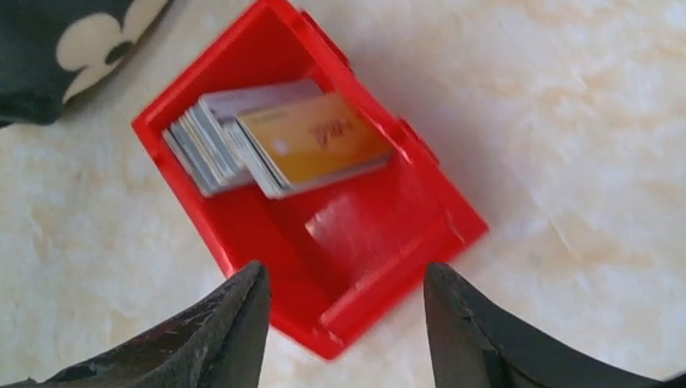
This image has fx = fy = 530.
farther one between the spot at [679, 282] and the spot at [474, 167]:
spot at [474, 167]
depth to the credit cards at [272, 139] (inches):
11
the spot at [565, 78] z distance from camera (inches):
12
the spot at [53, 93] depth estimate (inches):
15
